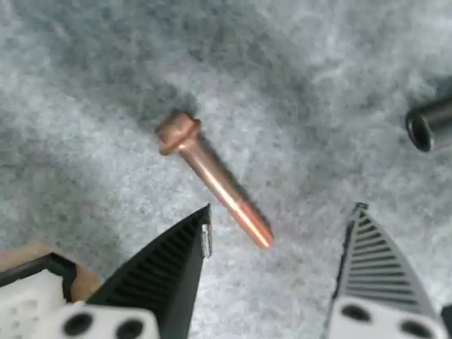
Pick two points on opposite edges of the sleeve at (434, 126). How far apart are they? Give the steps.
True span ≈ 1.9 cm
Opposite edges: (426, 103), (442, 147)
Span in pixels = √((442 - 426)² + (147 - 103)²) = 47 px
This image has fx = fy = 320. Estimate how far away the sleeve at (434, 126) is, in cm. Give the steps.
Distance from the camera = focal length × true span / span in pixels = 320 × 1.9 / 47 = 12.9 cm
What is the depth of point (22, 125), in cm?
13.3
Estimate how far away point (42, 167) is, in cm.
14.0
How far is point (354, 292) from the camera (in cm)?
8.8
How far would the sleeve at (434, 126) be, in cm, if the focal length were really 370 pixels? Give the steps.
Distance from the camera = focal length × true span / span in pixels = 370 × 1.9 / 47 = 15.0 cm
